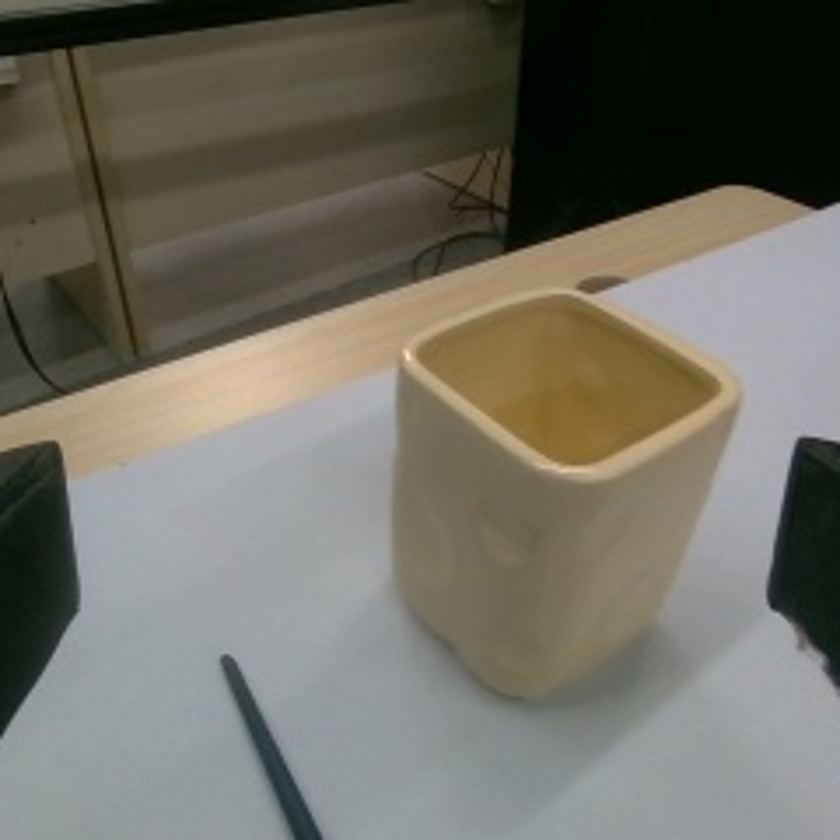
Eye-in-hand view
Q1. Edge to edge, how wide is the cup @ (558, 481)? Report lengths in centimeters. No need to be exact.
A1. The cup @ (558, 481): about 10 cm.

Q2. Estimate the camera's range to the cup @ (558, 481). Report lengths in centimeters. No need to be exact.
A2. It's about 19 cm away.

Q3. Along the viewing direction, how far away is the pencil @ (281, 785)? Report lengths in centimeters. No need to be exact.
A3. Estimated at 24 cm.

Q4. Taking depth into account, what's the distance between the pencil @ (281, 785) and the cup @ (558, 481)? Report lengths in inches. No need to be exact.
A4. roughly 5 in

